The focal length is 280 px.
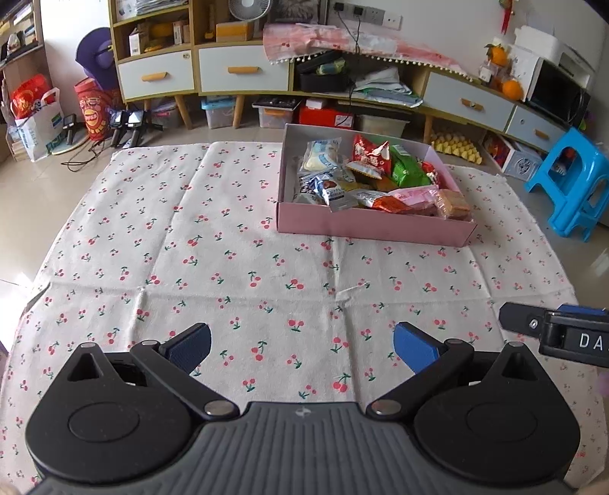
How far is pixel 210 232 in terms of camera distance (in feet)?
1.030

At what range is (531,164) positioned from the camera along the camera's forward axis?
104.1 centimetres

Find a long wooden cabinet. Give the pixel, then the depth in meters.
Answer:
(244, 72), 0.901 meters

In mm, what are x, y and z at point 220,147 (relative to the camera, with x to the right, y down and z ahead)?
(-133, -182, 428)

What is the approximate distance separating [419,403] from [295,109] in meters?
1.223

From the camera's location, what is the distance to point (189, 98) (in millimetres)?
1036

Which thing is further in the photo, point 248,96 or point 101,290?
point 248,96

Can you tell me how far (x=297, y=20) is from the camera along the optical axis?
905 mm

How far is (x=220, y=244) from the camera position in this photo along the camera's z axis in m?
0.304

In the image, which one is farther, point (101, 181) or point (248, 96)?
point (248, 96)

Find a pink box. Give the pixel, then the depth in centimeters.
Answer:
(365,227), 31.0 centimeters

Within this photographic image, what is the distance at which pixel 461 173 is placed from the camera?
457 mm

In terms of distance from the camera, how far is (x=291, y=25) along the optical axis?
0.836m

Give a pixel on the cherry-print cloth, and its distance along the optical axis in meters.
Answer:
(228, 267), 0.286 meters

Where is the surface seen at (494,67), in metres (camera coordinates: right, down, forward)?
(0.843, -0.839, 0.808)

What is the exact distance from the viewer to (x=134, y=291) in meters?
0.257

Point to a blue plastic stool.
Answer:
(571, 183)

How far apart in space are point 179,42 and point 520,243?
4.451 ft

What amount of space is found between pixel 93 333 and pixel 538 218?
4.910 ft

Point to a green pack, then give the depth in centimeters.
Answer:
(409,170), 35.7 centimeters

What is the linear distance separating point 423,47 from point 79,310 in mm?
1337

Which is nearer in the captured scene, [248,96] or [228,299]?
[228,299]
